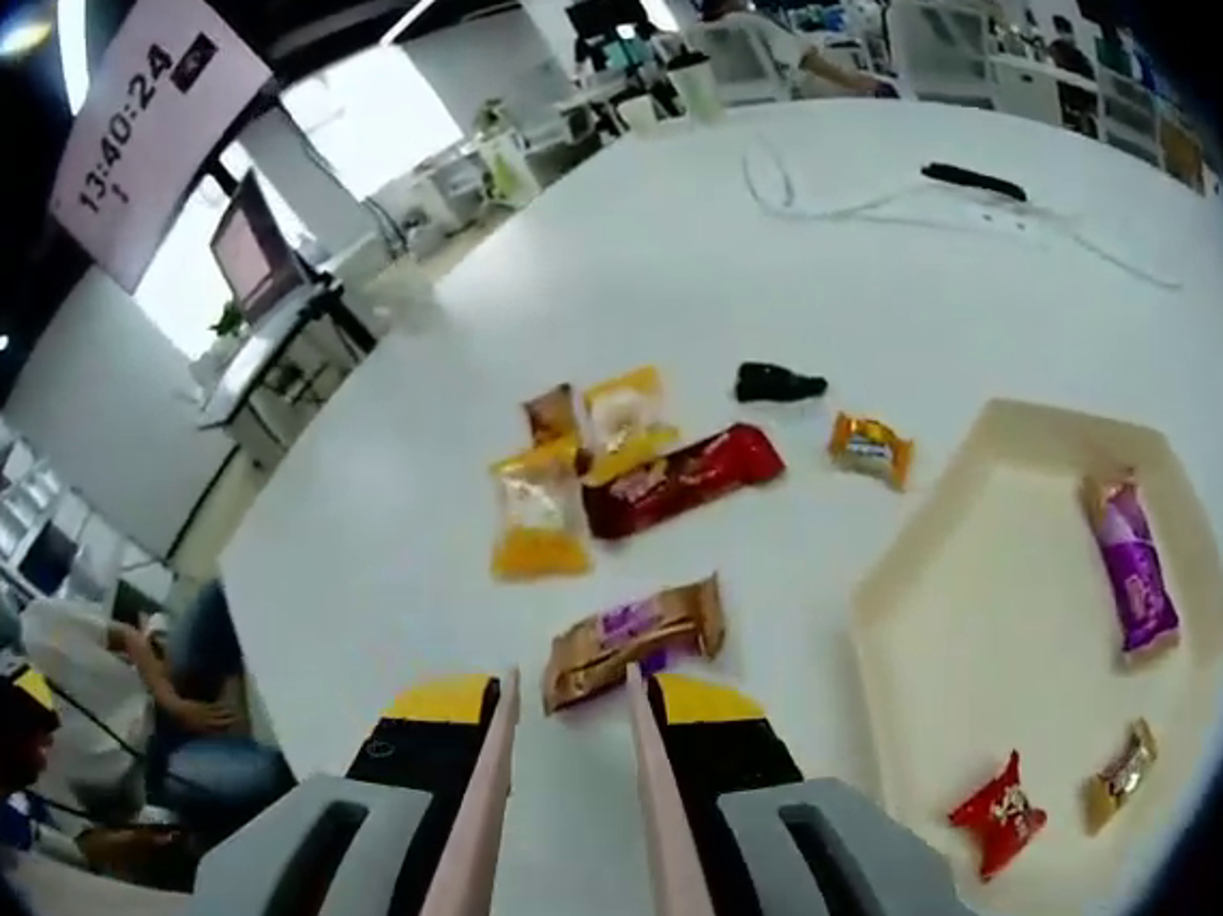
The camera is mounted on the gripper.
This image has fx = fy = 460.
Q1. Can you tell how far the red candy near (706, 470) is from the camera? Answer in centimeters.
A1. 20.1

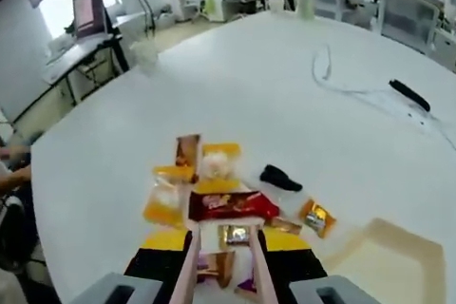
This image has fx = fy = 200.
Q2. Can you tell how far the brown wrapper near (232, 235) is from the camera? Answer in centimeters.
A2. 19.1

